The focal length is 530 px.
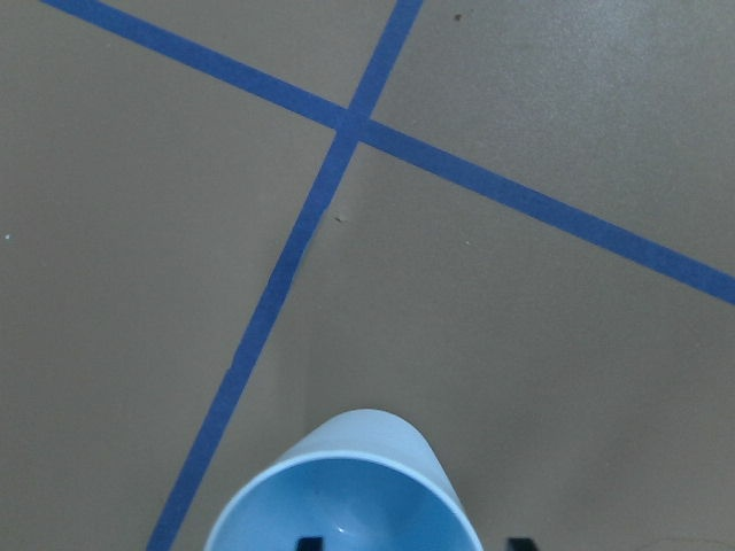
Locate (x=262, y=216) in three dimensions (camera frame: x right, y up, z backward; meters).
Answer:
(-0.044, 0.024, -0.222)

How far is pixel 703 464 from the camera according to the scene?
0.684 feet

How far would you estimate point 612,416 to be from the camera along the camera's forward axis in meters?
0.211

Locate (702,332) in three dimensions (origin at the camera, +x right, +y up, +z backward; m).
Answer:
(0.132, -0.023, -0.208)

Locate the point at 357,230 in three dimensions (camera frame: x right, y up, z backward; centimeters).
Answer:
(-0.4, 1.8, -21.8)

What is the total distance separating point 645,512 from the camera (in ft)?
0.690

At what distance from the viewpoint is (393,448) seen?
0.524 ft

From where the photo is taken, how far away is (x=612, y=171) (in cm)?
21.0

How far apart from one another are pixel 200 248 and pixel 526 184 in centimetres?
13.7

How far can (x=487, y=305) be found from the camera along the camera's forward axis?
0.703 ft

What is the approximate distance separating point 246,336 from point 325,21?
5.32 inches

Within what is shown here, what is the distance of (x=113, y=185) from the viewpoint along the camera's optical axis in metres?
0.227

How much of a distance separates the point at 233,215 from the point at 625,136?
161 mm

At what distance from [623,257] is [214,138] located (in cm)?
17.4

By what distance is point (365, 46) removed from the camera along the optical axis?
0.217m

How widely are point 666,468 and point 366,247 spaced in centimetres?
14.9

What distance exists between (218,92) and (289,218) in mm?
61

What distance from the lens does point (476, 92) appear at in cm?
21.4
